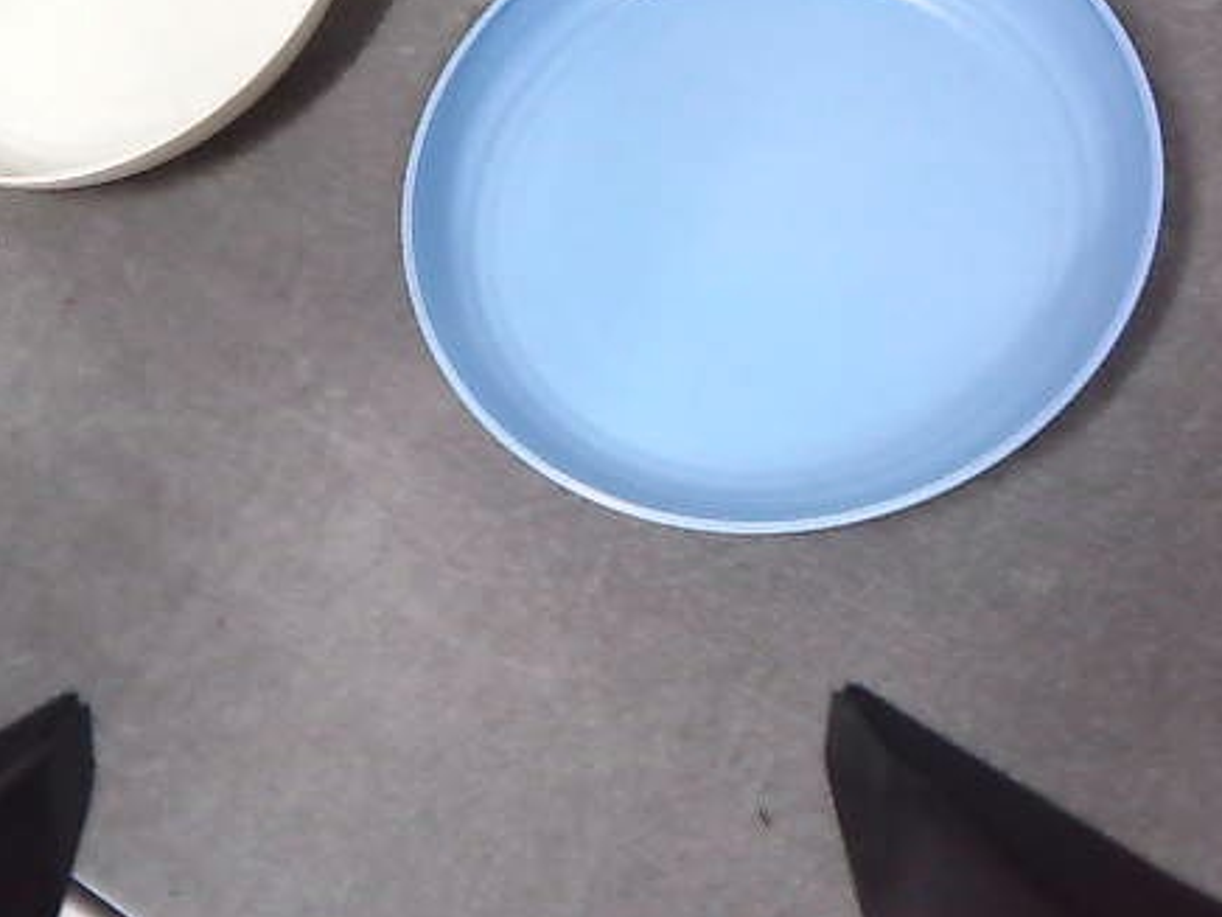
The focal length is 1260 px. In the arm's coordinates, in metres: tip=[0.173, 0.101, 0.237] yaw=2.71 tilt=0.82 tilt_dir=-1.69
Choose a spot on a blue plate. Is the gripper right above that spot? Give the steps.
Blue plate: pixel (783, 178)
Where the gripper would land: (725, 871)
Gap right in the picture ≈ 0.032 m
Gap up in the picture ≈ 0.189 m
Picture right, in the arm's axes = (cos(yaw), sin(yaw)) = (cos(2.71), sin(2.71)) = (-0.908, 0.418)
Picture up, in the arm's axes = (-sin(yaw), cos(yaw)) = (-0.418, -0.908)
Move = gap right × picture right + gap up × picture up = 0.032 × (-0.908, 0.418) + 0.189 × (-0.418, -0.908) = (-0.108, -0.158) m
New position = tip + move = (0.173, 0.101) + (-0.108, -0.158) = (0.065, -0.057) m
Distance to move = √((-0.108)² + (-0.158)²) = 0.191 m
Lined up (within 0.02 m)? 0.191 ≥ 0.02, so no
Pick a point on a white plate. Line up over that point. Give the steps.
White plate: pixel (60, 12)
Where the gripper would land: (725, 871)
Gap right in the picture ≈ -0.211 m
Gap up in the picture ≈ 0.293 m
Picture right, in the arm's axes = (cos(yaw), sin(yaw)) = (cos(2.71), sin(2.71)) = (-0.908, 0.418)
Picture up, in the arm's axes = (-sin(yaw), cos(yaw)) = (-0.418, -0.908)
Move = gap right × picture right + gap up × picture up = -0.211 × (-0.908, 0.418) + 0.293 × (-0.418, -0.908) = (0.069, -0.354) m
New position = tip + move = (0.173, 0.101) + (0.069, -0.354) = (0.242, -0.253) m
Distance to move = √(0.069² + (-0.354)²) = 0.361 m
Lined up before the move (within 0.02 m)? 0.361 ≥ 0.02, so no
